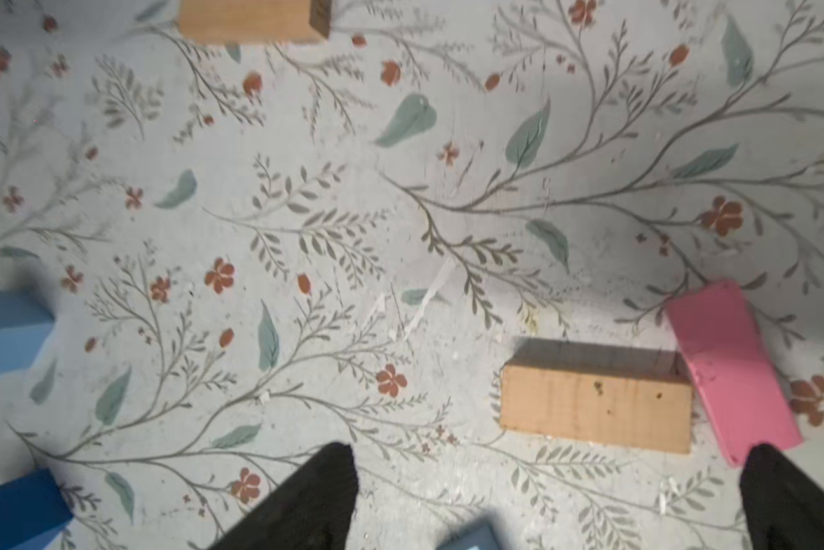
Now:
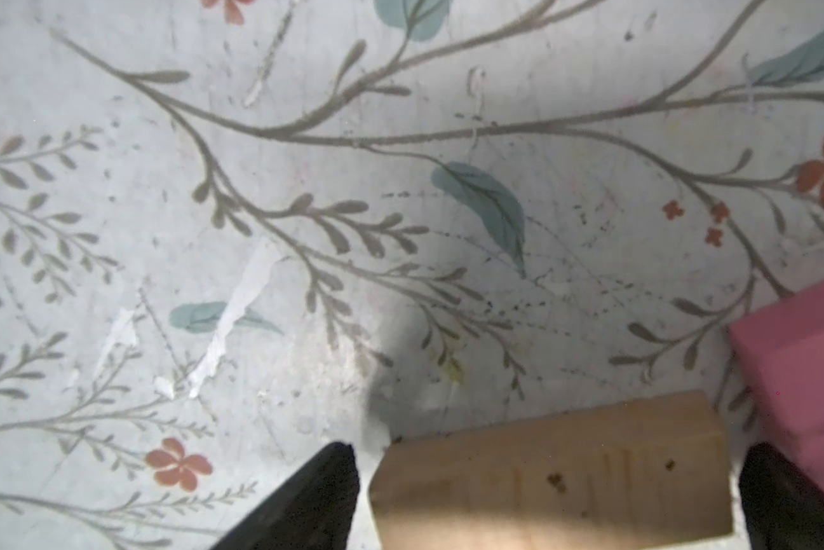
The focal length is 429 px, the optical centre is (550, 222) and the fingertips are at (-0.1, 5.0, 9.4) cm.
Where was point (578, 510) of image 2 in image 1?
[606, 408]
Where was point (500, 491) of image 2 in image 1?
[568, 385]
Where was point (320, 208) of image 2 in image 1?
[475, 242]
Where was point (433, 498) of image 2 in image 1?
[533, 380]
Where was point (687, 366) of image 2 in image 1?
[657, 324]
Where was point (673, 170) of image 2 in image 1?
[639, 218]
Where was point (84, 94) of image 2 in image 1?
[386, 196]
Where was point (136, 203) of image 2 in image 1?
[397, 242]
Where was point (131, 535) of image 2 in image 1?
[359, 425]
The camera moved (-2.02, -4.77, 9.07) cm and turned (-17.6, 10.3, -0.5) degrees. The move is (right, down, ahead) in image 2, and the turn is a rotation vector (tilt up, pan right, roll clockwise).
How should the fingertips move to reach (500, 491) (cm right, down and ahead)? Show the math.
Same point in image 1: (568, 385)
Lens distortion: small
With the camera's turn undone = (568, 385) rotated by (17.6, -10.3, 0.5) degrees = (490, 246)
Disparity in y = 246 - 491 = -245 px
Pixels from centre = 246 - 222 = 24 px
Depth = (focal length × move down - pixels from centre × move ahead) / disparity = (429 × (-4.77) - 24 × 9.07) / (-245) = (-2046.33 - 217.68) / (-245) = -2264.01 / (-245) = 9.2 cm
Right of the camera ≈ -1.1 cm
Down from the camera ≈ 5.5 cm
Offset = (right, down, depth) - fingertips = (-1.1, 5.5, 9.2) - (-0.1, 5.0, 9.4) = (-1.0, 0.5, -0.2) cm
Between the fingers? yes
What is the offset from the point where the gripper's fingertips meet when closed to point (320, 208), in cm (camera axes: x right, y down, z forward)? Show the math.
Same point in image 1: (475, 242)
Lens distortion: small
With the camera's turn undone = (475, 242) rotated by (17.6, -10.3, 0.5) degrees = (388, 104)
Disparity in y = 104 - 208 = -104 px
Pixels from centre = 104 - 222 = -118 px
Depth = (focal length × move down - pixels from centre × move ahead) / disparity = (429 × (-4.77) - (-118) × 9.07) / (-104) = (-2046.33 - (-1070.26)) / (-104) = -976.07 / (-104) = 9.4 cm
Right of the camera = (x - centre x) × depth / focal length = (320 - 550) × 9.4 / 429 = -5.0 cm
Down from the camera = (y - centre y) × depth / focal length = (208 - 222) × 9.4 / 429 = -0.3 cm
Offset = (right, down, depth) - fingertips = (-5.0, -0.3, 9.4) - (-0.1, 5.0, 9.4) = (-4.9, -5.3, 0.0) cm
Between the fingers? no
